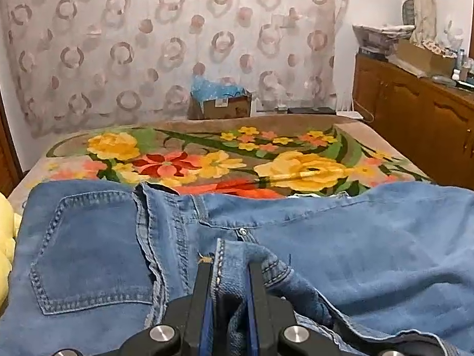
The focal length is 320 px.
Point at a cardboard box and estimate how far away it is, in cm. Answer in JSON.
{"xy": [230, 107], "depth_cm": 177.8}
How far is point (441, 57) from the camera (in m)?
1.341
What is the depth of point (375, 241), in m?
0.300
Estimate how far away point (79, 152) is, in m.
1.074
